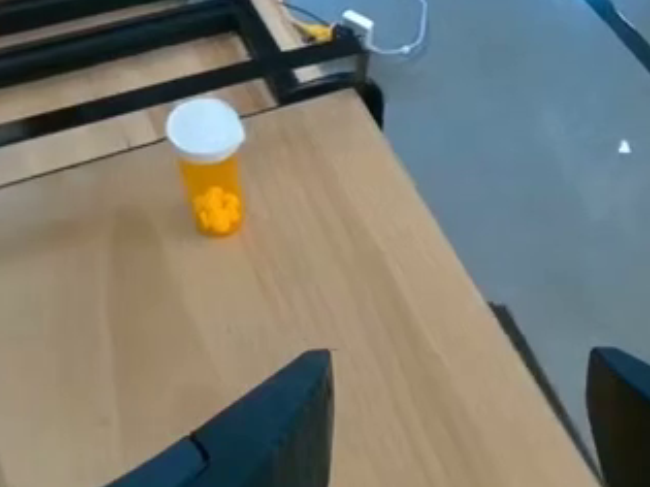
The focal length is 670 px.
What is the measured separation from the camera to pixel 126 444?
251 millimetres

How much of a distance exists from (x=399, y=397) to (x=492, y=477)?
0.05 m

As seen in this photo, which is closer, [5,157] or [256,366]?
[256,366]

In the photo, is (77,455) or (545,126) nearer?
(77,455)

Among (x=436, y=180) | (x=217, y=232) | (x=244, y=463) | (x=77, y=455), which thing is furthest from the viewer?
(x=436, y=180)

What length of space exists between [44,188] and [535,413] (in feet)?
0.76

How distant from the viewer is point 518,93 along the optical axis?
1.72 metres

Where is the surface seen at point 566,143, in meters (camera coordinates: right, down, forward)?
(0.614, -0.254, 1.639)

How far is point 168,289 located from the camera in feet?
0.93

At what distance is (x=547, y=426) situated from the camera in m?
0.26

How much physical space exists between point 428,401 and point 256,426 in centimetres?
19.4

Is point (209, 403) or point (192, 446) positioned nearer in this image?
point (192, 446)

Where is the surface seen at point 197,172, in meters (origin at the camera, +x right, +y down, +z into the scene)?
(-0.047, -0.027, 0.260)

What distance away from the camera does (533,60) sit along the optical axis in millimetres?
1791

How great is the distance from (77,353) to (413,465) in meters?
0.14

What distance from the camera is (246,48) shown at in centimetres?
55.5

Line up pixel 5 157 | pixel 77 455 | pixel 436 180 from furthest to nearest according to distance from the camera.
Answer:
pixel 436 180 → pixel 5 157 → pixel 77 455

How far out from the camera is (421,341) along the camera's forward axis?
274mm

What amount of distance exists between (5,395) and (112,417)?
0.132ft

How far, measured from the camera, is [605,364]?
0.09 m

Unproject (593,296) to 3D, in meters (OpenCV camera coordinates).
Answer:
(0.594, 0.117, 1.413)

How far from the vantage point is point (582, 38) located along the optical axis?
1854mm

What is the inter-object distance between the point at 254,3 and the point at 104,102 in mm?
274
